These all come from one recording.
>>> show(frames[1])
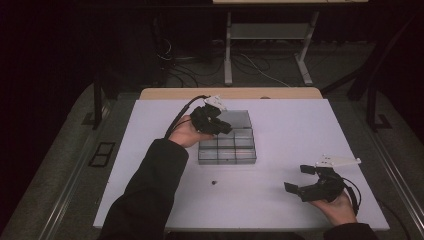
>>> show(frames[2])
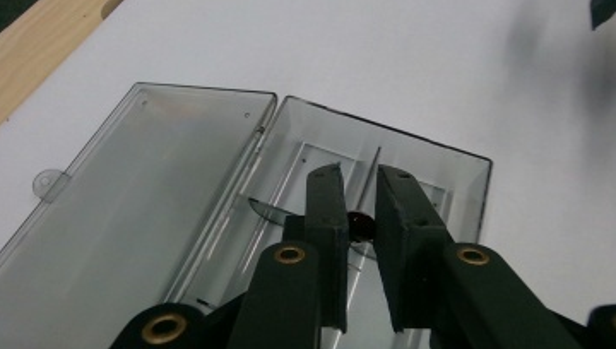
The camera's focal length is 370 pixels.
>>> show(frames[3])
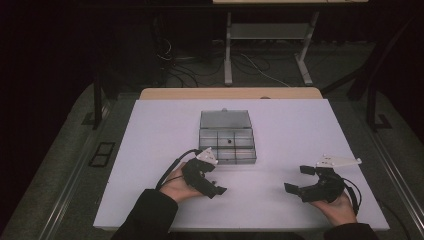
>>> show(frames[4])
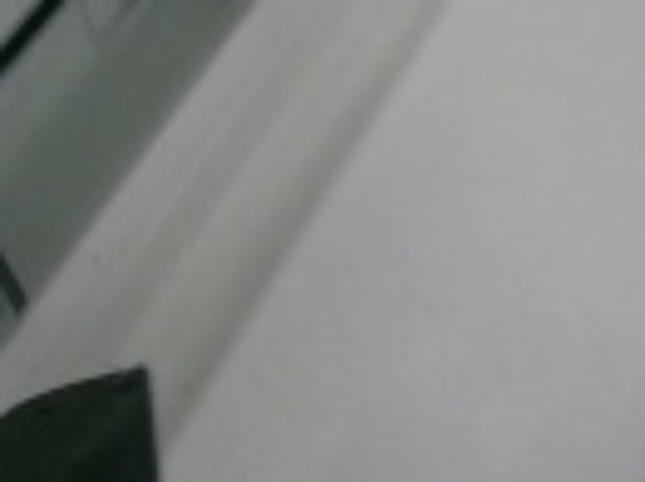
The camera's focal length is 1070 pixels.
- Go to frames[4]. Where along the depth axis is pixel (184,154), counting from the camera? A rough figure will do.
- I'd say 154 millimetres.
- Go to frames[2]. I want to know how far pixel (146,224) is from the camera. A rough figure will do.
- It's 231 millimetres away.
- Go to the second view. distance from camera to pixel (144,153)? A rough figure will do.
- Pixel (144,153) sits about 254 millimetres away.
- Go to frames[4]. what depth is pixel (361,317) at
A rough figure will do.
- It's 143 millimetres away.
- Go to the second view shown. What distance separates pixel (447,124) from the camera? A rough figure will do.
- Estimated at 265 millimetres.
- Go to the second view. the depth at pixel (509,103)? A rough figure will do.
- Estimated at 273 millimetres.
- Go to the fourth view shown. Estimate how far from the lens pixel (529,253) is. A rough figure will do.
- 147 millimetres from the camera.
